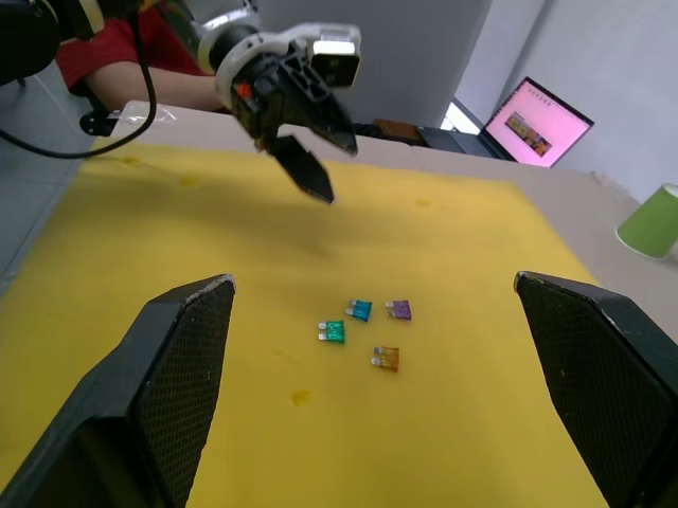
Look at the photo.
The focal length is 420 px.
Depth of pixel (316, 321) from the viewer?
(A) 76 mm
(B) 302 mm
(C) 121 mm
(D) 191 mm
B
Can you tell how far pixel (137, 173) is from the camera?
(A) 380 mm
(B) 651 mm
A
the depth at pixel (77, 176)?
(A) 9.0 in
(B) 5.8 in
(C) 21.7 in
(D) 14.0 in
D
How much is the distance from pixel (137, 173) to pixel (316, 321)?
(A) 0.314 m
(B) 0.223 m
B
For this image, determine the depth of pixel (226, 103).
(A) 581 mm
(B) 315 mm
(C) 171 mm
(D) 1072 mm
B
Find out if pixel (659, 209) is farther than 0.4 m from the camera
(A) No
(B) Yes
B
